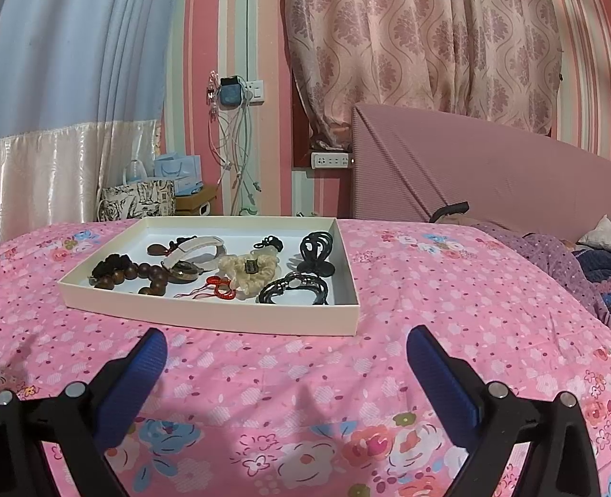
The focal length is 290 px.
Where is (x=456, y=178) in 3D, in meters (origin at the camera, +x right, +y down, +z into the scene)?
(0.598, -0.269, 1.025)

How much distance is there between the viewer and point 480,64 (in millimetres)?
890

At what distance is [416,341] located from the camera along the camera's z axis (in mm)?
95

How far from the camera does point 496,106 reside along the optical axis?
1019 millimetres

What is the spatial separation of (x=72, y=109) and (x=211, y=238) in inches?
22.51

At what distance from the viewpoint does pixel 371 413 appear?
173mm

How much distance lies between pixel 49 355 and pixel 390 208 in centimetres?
105.0

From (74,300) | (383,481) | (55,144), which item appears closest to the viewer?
(383,481)

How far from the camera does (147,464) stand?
0.12 metres

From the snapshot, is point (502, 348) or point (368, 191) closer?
point (502, 348)

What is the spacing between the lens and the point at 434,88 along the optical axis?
39.13 inches

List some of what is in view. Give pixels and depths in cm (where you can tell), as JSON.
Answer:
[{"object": "cream scrunchie", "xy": [253, 274], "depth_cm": 31.5}, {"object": "shallow white tray", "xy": [208, 313], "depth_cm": 24.4}, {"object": "white strap", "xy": [194, 247], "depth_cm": 34.7}, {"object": "bed", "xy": [284, 382], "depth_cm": 20.1}, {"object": "black scrunchie", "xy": [109, 265], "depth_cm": 30.4}, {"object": "red cord", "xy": [221, 290]}]

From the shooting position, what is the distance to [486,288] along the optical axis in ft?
1.01

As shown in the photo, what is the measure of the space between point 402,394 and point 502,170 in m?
1.22

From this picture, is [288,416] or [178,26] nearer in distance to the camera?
[288,416]

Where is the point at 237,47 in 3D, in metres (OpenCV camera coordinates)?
(-0.251, -0.782, 0.926)

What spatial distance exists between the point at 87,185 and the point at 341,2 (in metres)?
1.05

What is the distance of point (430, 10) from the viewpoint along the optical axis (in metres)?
0.82
